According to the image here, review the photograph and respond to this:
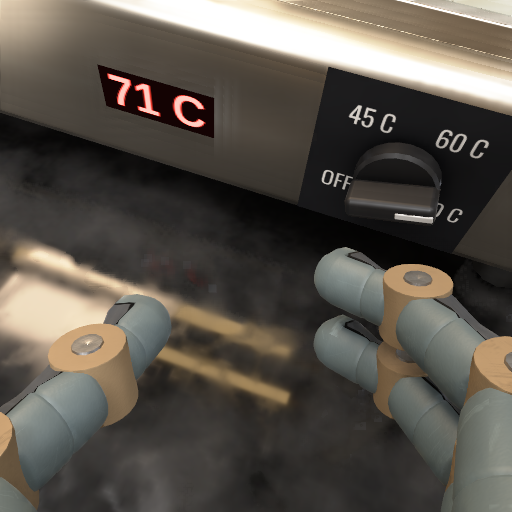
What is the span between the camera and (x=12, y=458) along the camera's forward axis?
0.244 feet

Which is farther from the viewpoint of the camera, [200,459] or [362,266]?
[200,459]

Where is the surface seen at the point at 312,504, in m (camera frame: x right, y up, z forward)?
(0.024, -0.106, 0.202)

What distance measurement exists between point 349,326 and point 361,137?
118 millimetres

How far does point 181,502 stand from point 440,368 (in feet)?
0.522

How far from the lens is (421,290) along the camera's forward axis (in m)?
0.092

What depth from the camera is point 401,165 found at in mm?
198

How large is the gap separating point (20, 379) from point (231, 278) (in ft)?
0.379

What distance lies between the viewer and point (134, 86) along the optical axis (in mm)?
228

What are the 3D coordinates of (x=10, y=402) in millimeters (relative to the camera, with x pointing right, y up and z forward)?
(-44, -27, 86)

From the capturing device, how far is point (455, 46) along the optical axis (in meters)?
0.187

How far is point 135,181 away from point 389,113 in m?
0.170

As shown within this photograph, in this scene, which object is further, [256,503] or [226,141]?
[226,141]

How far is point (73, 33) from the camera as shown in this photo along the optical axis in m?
0.217

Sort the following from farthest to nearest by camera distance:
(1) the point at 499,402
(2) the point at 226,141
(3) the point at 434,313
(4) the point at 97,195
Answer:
1. (4) the point at 97,195
2. (2) the point at 226,141
3. (3) the point at 434,313
4. (1) the point at 499,402

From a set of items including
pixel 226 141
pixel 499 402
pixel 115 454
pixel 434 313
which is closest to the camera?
pixel 499 402

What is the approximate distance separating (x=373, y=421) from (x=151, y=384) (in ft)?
0.352

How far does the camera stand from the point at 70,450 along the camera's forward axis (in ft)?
0.278

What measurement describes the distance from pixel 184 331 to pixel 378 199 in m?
0.117

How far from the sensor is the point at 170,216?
0.287 meters

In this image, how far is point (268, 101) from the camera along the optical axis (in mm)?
210

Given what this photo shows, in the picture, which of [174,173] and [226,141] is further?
[174,173]

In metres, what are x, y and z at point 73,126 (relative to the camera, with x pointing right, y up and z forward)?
(-0.103, 0.073, 0.267)
